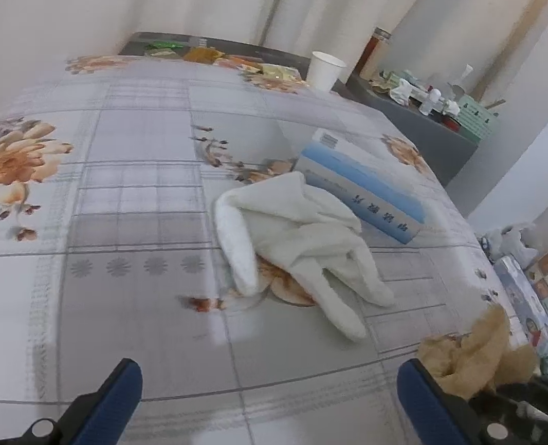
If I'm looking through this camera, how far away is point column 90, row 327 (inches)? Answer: ~6.0 inches
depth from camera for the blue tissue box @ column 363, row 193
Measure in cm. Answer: ~28.4 centimetres
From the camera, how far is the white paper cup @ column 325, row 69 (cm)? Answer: ~60.3 centimetres
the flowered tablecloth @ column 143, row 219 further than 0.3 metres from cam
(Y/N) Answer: N
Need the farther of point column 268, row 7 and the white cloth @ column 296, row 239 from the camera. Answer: point column 268, row 7
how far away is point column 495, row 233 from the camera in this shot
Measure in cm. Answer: ~134.9 centimetres
